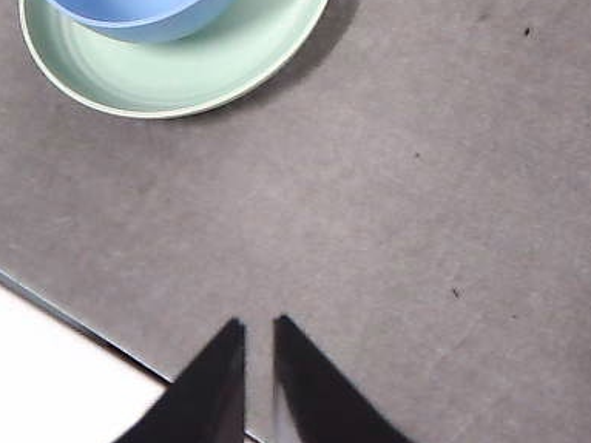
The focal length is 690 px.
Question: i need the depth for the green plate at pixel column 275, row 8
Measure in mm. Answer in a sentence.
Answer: The range from the camera to the green plate at pixel column 275, row 8 is 403 millimeters.

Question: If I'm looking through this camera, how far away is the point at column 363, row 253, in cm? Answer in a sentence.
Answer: The point at column 363, row 253 is at a depth of 36.2 centimeters.

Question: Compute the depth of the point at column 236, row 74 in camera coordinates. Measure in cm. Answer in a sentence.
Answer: The estimated depth of the point at column 236, row 74 from the camera is 39.5 centimeters.

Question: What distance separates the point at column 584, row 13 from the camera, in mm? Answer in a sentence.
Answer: Relative to the camera, the point at column 584, row 13 sits at a depth of 376 millimeters.

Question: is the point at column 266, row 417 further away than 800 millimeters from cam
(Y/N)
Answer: N

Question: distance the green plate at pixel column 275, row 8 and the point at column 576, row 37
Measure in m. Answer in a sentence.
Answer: The distance from the green plate at pixel column 275, row 8 to the point at column 576, row 37 is 0.165 meters.

